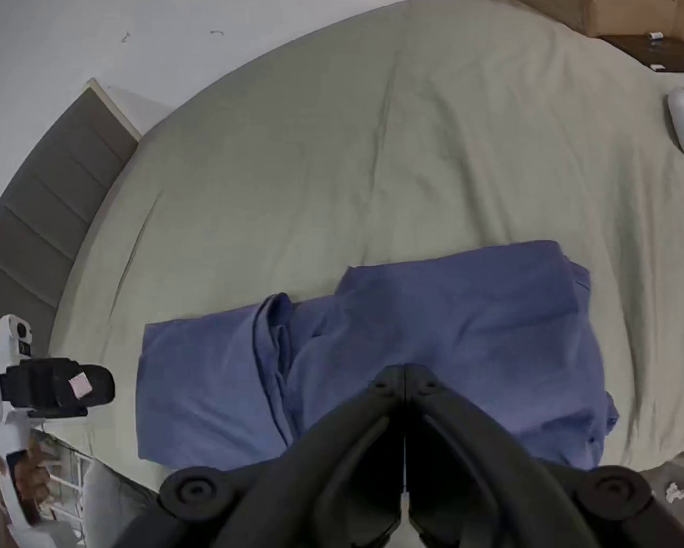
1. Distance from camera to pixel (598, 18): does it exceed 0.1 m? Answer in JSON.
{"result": true}
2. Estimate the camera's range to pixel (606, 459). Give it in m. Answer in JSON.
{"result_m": 0.118}
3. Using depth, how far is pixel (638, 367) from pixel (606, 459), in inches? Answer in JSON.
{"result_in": 2.6}
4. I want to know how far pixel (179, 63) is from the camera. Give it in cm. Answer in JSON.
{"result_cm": 85.6}
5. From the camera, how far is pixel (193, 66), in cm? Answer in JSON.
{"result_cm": 87.4}
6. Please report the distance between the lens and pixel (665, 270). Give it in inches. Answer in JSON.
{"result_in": 5.5}
